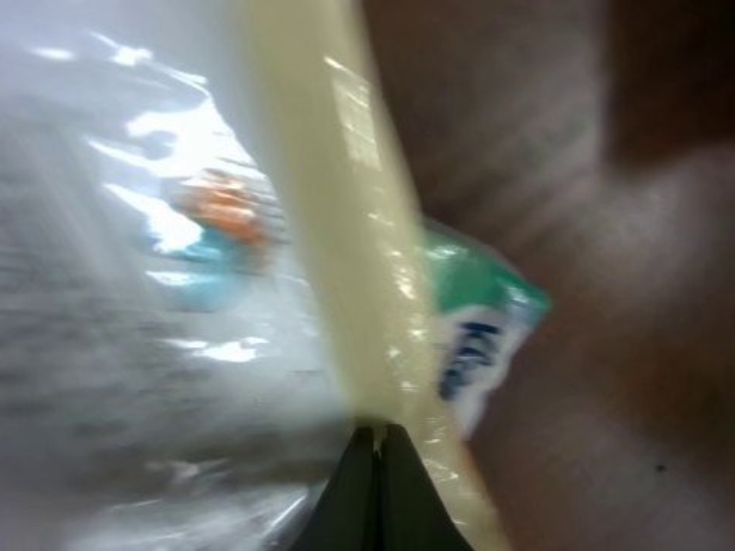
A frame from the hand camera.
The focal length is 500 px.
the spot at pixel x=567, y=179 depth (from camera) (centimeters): 12
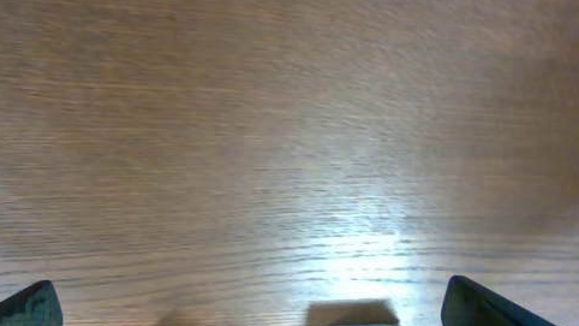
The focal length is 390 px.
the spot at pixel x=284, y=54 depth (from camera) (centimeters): 16
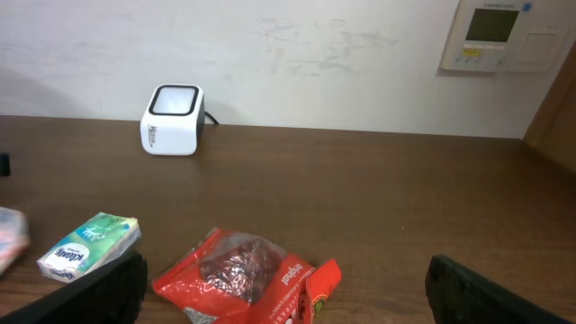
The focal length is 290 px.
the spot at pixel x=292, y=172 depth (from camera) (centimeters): 47
